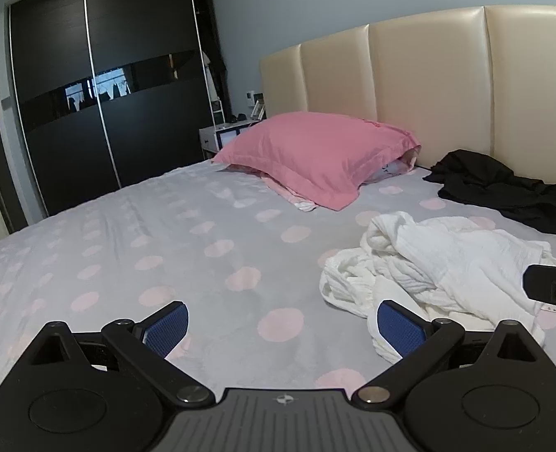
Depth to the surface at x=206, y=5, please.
About 1705 millimeters from the camera.
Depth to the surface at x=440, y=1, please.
About 607 millimeters from the camera.
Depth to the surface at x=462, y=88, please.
About 616 millimeters from the camera.
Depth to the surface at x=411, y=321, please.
About 102 millimeters from the camera.
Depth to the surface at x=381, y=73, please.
About 835 millimeters from the camera.
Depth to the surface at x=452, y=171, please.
About 696 millimeters from the camera.
